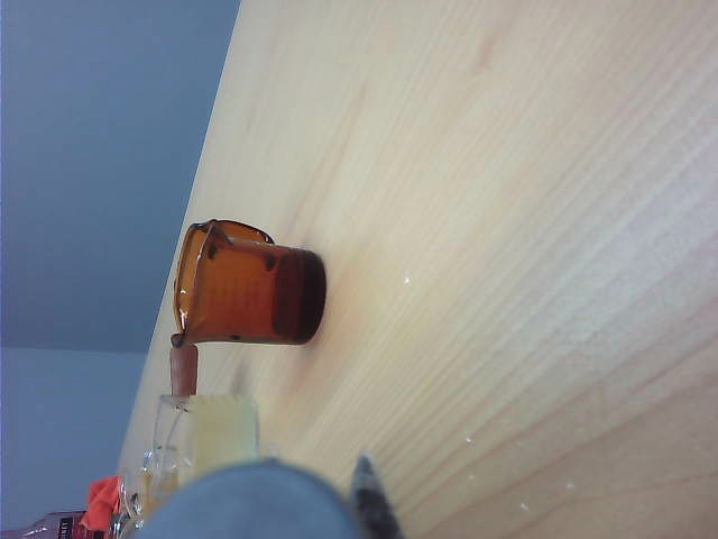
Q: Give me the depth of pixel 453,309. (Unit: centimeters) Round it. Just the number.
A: 16
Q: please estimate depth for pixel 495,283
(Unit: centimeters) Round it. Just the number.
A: 15
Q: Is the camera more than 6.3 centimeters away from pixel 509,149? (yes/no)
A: Yes
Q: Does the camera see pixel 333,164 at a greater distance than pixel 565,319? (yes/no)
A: Yes
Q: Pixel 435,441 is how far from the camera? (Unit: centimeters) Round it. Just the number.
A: 16
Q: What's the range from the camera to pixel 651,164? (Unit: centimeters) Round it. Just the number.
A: 11
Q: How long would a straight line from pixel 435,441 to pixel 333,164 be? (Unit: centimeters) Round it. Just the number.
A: 15
